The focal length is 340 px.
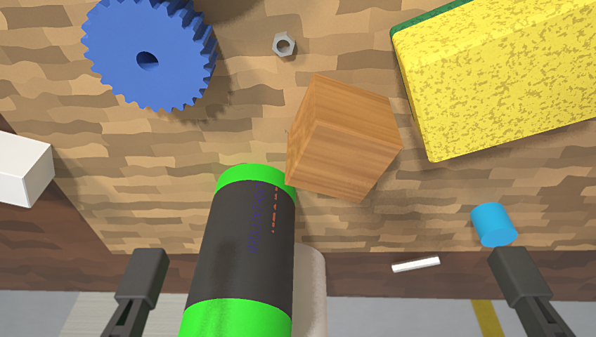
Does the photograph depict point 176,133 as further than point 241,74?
Yes

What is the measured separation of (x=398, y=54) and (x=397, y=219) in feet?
0.49

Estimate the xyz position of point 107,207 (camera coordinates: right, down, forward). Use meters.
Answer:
(-0.143, 0.029, 0.255)

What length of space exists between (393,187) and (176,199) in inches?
6.12

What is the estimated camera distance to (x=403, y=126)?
0.20 meters

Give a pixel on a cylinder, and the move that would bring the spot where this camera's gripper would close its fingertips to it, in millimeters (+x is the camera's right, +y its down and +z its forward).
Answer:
[493,225], offset (123, 10, 120)

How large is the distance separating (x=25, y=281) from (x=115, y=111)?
270 mm

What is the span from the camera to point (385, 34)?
0.16 meters

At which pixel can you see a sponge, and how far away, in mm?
(497, 71), 130 mm

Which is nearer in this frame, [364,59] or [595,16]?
[595,16]

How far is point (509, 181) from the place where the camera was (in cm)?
22.8

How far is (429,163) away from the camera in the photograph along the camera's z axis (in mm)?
217

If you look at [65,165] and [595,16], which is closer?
[595,16]

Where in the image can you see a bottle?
[244, 258]

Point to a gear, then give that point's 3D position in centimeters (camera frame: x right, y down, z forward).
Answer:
(159, 36), at (-5.8, -5.5, 14.2)

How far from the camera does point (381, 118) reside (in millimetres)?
165

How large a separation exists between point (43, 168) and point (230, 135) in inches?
4.73

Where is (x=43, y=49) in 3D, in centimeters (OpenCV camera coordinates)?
(-12.6, -5.9, 16.8)

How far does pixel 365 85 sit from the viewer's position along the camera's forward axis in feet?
0.59

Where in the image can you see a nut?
(282, 50)

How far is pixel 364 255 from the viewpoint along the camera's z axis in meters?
0.30

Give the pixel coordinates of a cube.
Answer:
(341,140)

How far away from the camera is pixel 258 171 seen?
0.21 metres
